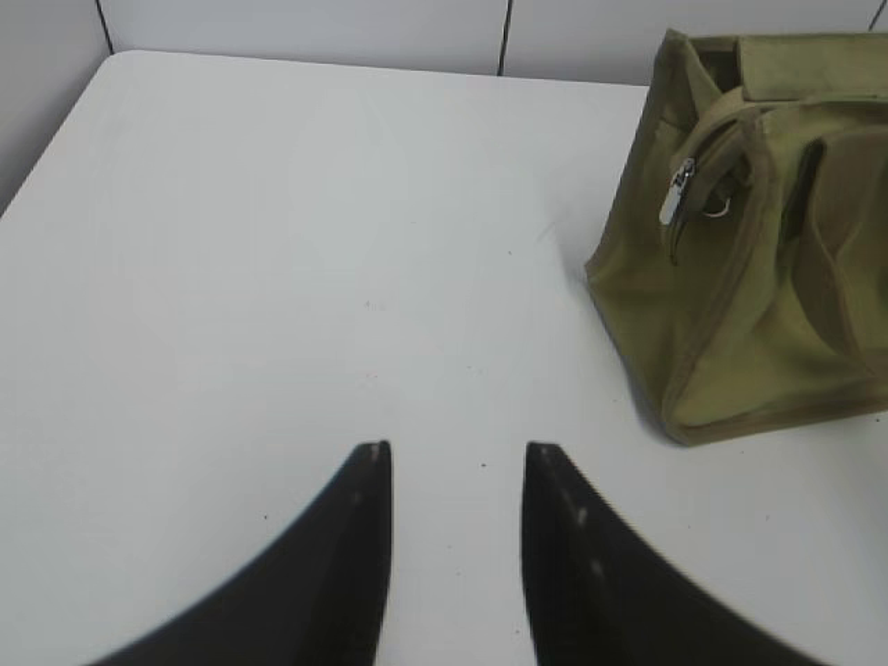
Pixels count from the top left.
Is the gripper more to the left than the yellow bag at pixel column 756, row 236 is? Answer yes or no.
Yes

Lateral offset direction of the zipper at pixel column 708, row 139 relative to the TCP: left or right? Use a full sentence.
Relative to the gripper, the zipper at pixel column 708, row 139 is on the right.

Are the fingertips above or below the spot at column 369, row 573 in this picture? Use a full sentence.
The fingertips appear above the spot at column 369, row 573 in the picture.

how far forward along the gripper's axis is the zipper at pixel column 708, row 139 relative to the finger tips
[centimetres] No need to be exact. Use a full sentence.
Projected onto the approach axis, the distance from the fingertips to the zipper at pixel column 708, row 139 comes to 27 centimetres.

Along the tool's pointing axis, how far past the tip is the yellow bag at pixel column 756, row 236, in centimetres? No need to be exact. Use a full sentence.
The along-axis distance from the fingertips to the yellow bag at pixel column 756, row 236 works out to 23 centimetres.

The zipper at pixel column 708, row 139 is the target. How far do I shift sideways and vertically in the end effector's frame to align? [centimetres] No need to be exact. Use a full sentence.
To center the zipper at pixel column 708, row 139 on the tool axis, the gripper moves 13 centimetres to the right and 3 centimetres up.

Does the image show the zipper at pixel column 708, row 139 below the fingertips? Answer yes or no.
No.

